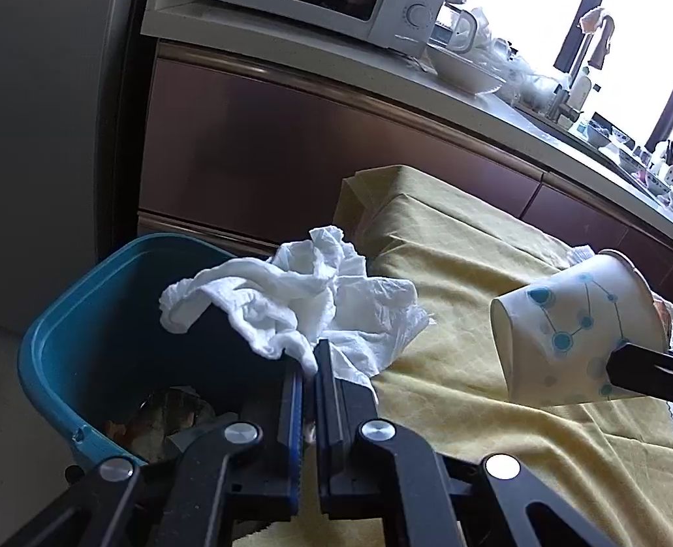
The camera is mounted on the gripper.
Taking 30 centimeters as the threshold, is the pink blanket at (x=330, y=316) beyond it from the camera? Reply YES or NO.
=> This photo doesn't show any pink blanket.
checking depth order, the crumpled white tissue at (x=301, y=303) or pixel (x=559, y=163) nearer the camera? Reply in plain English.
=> I'd say the crumpled white tissue at (x=301, y=303).
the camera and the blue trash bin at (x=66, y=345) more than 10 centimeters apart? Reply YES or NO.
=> YES
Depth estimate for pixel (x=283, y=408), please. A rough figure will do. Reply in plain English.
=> Depth: 9 centimeters.
